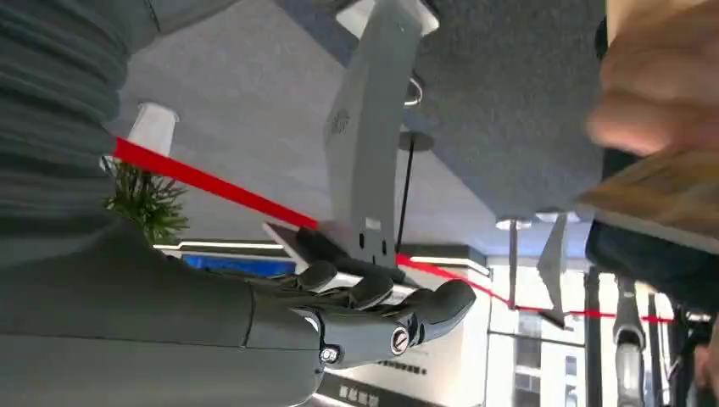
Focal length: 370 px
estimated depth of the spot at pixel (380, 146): 1.3 m
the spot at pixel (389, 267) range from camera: 1.2 m
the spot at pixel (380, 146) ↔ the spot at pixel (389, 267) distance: 0.4 m
